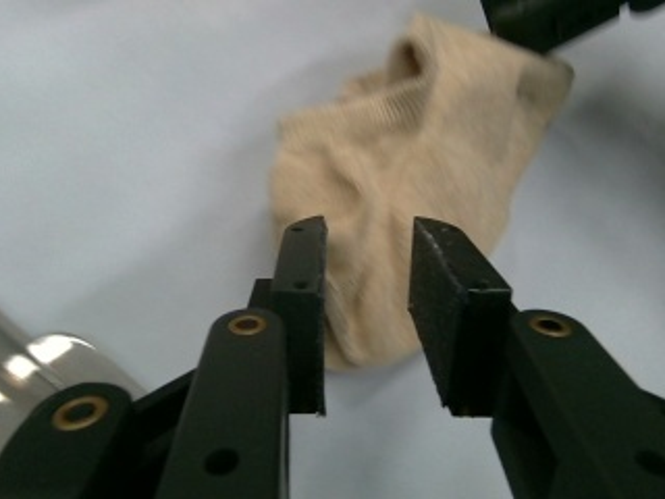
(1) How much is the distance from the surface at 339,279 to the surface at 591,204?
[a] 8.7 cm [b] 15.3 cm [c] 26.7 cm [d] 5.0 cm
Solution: [b]
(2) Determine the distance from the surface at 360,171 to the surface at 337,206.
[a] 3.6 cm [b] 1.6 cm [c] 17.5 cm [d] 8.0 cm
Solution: [b]
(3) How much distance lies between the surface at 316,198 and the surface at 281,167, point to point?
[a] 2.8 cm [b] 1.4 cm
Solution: [b]
